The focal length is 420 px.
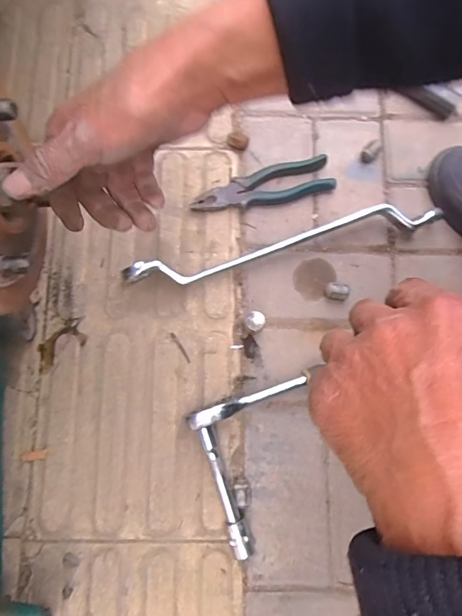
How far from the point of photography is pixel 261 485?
1.634 feet

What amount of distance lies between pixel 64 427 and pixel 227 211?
1.114 ft

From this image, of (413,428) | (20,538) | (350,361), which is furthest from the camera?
(20,538)

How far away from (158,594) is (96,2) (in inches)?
32.13

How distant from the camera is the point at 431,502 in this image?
0.122 meters

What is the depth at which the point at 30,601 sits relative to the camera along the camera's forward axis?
0.472m

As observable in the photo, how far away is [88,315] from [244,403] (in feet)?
0.745

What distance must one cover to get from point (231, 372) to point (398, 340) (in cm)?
36.7

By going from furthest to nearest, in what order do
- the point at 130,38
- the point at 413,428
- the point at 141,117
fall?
the point at 130,38, the point at 141,117, the point at 413,428

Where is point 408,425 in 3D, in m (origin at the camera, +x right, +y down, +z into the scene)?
(0.059, 0.039, 0.141)

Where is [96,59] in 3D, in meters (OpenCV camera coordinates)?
(-0.198, -0.367, 0.626)

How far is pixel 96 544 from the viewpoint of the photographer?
48.5 cm

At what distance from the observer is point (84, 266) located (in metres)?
0.552

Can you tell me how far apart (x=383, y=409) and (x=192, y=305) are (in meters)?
0.407

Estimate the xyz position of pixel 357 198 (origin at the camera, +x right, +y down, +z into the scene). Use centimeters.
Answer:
(17.3, -15.0, 58.0)

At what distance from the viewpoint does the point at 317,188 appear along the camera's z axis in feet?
1.853

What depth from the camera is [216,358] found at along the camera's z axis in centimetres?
52.5

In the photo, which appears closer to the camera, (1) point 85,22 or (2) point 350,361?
(2) point 350,361

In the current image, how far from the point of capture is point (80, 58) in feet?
2.057

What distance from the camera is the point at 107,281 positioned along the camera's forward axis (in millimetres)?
556

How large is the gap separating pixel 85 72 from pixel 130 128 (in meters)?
0.489

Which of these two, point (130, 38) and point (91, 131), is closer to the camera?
point (91, 131)
